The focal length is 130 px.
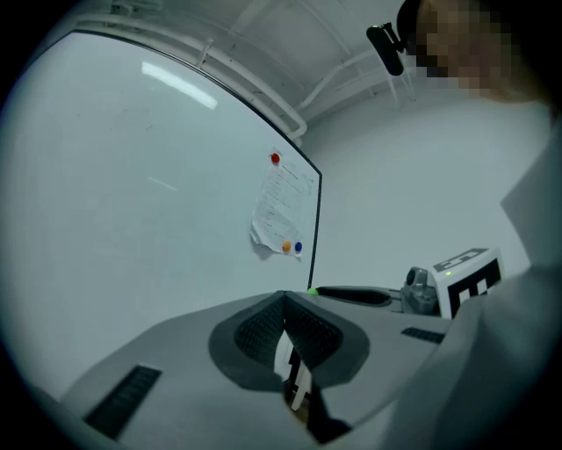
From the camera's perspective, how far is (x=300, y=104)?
1.221 metres

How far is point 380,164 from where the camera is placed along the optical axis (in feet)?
3.293

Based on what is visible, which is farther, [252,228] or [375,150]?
[375,150]

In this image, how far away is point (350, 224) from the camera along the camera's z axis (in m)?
1.053

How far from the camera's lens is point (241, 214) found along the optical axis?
0.930 feet

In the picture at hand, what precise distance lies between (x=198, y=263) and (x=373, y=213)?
117.7cm

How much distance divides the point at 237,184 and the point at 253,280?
223 millimetres

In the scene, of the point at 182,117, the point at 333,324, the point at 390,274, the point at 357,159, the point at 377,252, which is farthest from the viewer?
the point at 357,159

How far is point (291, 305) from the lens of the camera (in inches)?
3.75

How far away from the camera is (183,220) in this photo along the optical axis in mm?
199

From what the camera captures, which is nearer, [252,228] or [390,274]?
[252,228]

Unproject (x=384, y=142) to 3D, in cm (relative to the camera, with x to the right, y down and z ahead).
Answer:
(103.6, -83.8, 101.4)

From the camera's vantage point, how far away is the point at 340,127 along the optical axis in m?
1.462

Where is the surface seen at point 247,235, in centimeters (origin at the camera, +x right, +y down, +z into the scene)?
(-7.7, 2.4, 29.0)

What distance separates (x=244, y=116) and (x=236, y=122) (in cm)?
4.3

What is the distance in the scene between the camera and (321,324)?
64 mm

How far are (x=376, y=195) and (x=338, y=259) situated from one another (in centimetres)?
63.5

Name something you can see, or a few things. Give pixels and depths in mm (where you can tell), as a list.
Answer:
- whiteboard (132,220)
- green magnet (312,291)
- printed paper (282,206): 378 mm
